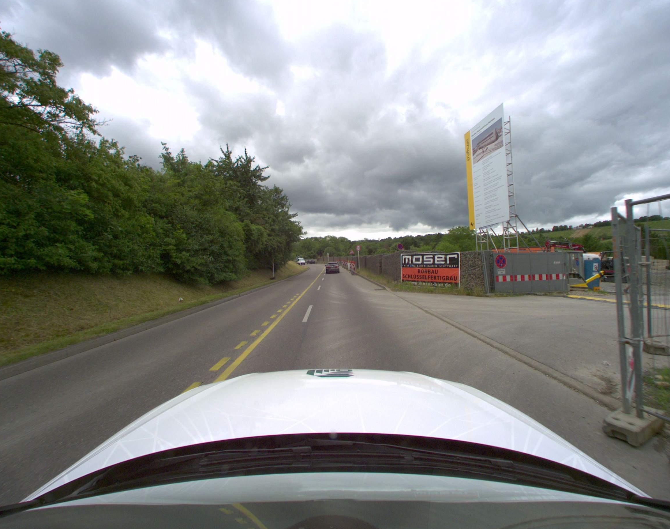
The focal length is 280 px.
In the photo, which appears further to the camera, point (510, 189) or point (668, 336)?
point (510, 189)

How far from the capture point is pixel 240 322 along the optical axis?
24.7 ft

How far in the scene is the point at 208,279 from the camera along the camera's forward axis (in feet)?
49.2

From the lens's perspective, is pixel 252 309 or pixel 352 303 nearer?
pixel 252 309

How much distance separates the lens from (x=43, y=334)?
18.6ft

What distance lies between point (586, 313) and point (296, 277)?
26.6 m

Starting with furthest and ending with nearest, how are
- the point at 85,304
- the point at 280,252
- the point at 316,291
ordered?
the point at 280,252, the point at 316,291, the point at 85,304

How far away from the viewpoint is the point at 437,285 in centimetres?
1353

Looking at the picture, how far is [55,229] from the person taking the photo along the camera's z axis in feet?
23.4

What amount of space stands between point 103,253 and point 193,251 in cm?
461

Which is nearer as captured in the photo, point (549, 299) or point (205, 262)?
point (549, 299)

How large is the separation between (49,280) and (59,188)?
2.47 m

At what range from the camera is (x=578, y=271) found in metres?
14.0

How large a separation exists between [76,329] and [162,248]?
231 inches

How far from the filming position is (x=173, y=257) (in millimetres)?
12106

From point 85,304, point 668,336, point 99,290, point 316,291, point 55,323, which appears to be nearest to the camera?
point 668,336

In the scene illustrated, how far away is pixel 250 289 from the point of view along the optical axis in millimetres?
16222

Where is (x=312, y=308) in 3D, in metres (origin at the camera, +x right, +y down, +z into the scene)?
(-0.82, 1.52, 9.70)

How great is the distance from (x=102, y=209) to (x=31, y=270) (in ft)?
7.82

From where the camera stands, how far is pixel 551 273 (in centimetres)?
1282

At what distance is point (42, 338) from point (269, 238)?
19891 mm

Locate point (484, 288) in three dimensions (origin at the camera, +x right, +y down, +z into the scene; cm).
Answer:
(639, 103, 1229)

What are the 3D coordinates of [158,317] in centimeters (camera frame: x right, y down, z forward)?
(-480, 143, 741)
